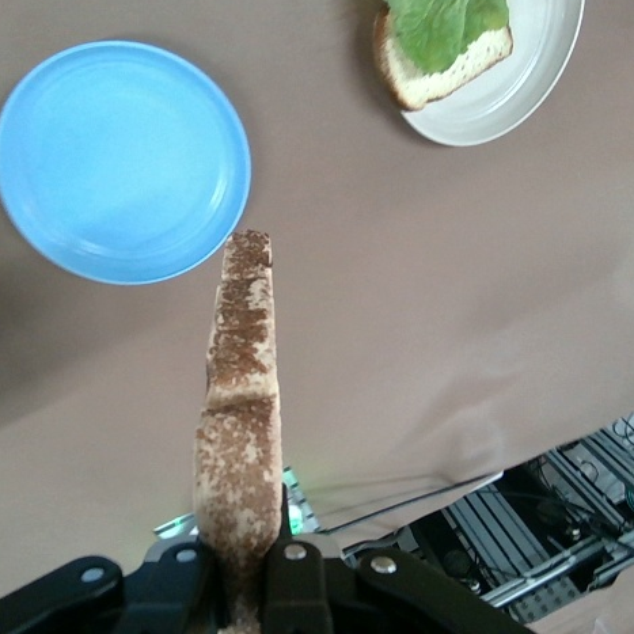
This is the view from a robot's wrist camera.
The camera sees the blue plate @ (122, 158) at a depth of 434 mm.
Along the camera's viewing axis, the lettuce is 409 mm out.
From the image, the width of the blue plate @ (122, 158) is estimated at 199 mm.
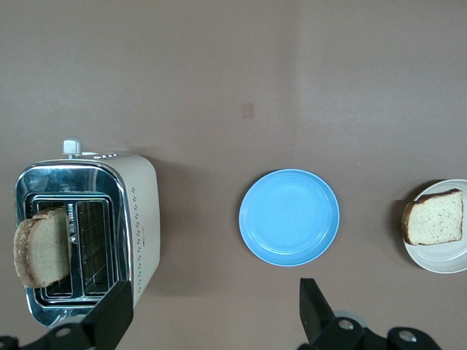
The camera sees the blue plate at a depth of 568 mm.
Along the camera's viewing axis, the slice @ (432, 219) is 550 mm out.
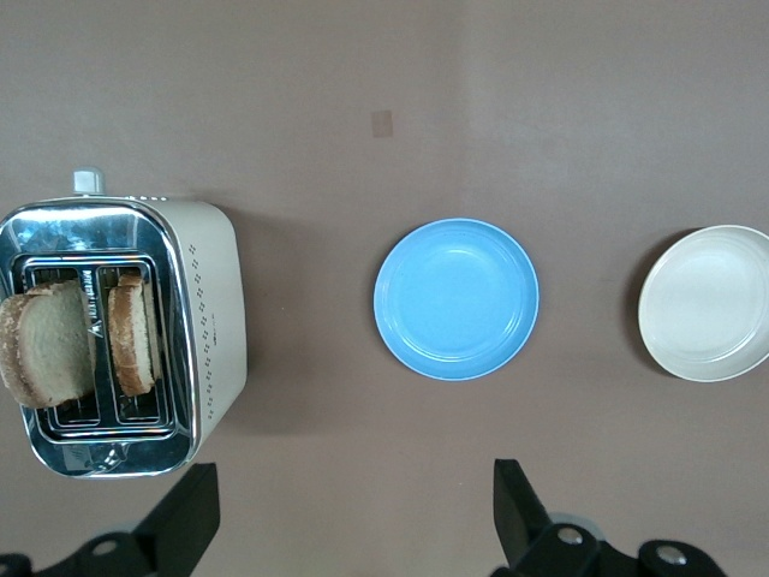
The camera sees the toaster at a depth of 374 mm.
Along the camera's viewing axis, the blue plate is 570 mm out.
